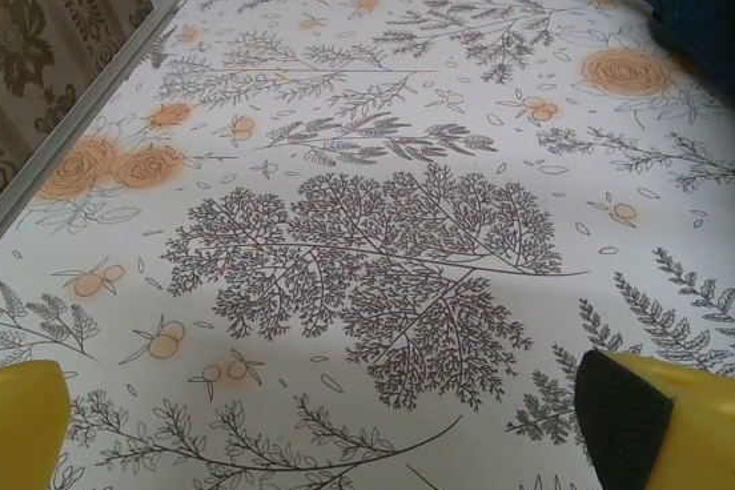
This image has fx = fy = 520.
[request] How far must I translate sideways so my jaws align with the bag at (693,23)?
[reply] 0.174 m right, roughly.
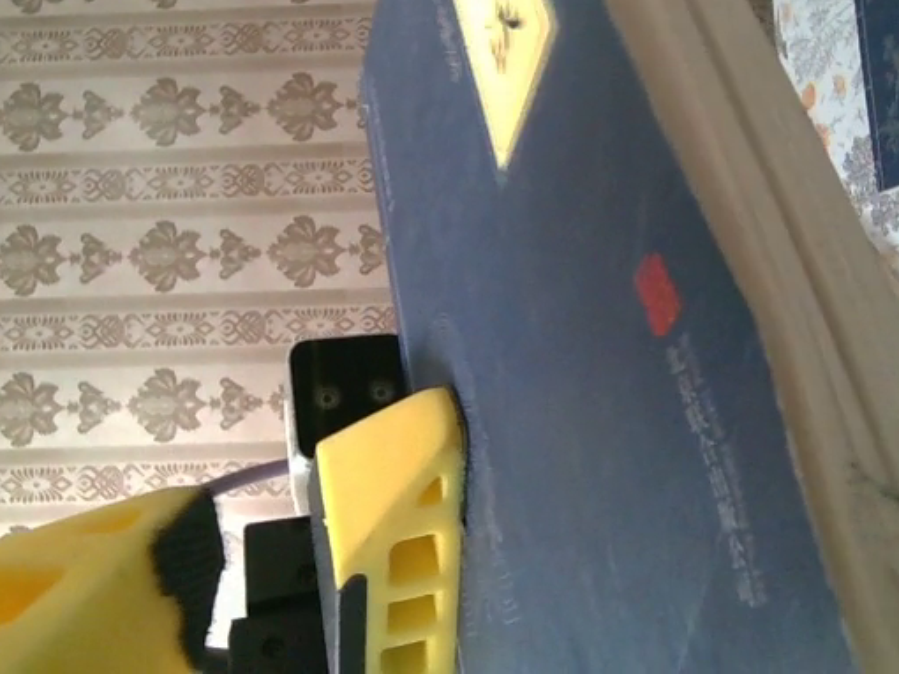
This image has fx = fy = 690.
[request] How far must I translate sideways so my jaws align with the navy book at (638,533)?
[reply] 0.021 m right, roughly.
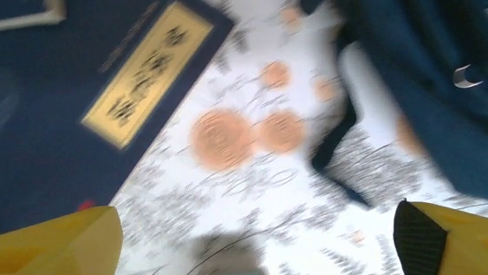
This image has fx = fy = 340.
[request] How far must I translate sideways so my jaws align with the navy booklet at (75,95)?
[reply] 0.111 m left, roughly.
